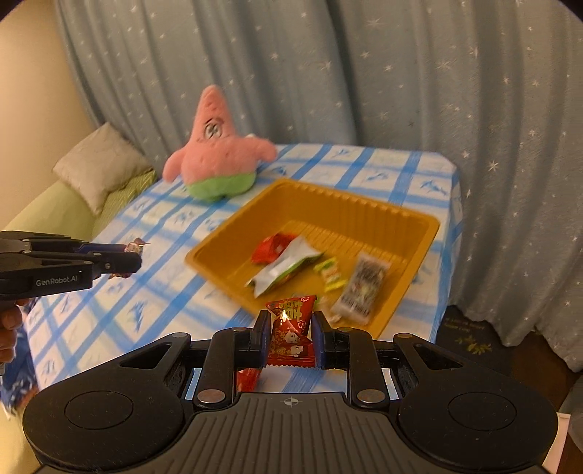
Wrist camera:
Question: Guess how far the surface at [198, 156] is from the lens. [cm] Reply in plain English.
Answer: The distance between the lens and the surface at [198, 156] is 50.5 cm.

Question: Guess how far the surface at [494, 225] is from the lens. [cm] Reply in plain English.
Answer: The distance between the lens and the surface at [494, 225] is 66.0 cm.

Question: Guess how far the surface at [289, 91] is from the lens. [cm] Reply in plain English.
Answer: The distance between the lens and the surface at [289, 91] is 73.5 cm.

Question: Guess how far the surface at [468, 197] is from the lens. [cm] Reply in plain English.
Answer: The distance between the lens and the surface at [468, 197] is 63.0 cm.

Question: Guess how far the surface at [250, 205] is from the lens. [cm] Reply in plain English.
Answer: The distance between the lens and the surface at [250, 205] is 41.8 cm.

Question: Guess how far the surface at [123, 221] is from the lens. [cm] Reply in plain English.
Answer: The distance between the lens and the surface at [123, 221] is 65.8 cm.

